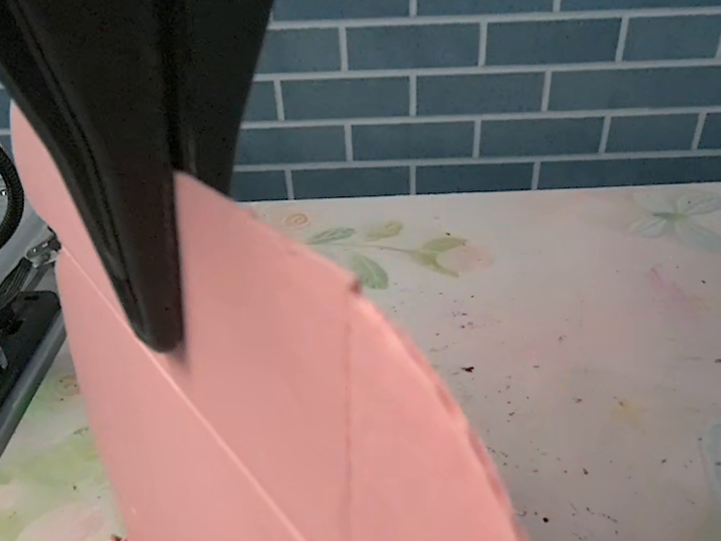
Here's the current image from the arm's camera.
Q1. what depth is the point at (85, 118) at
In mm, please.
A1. approx. 89 millimeters

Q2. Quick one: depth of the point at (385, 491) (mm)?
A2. approx. 70 millimeters

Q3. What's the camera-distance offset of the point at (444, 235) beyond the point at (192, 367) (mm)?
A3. approx. 468 millimeters

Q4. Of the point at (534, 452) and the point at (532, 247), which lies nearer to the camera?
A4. the point at (534, 452)

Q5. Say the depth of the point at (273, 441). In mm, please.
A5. approx. 91 millimeters

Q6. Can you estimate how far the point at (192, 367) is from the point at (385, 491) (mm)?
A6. approx. 53 millimeters

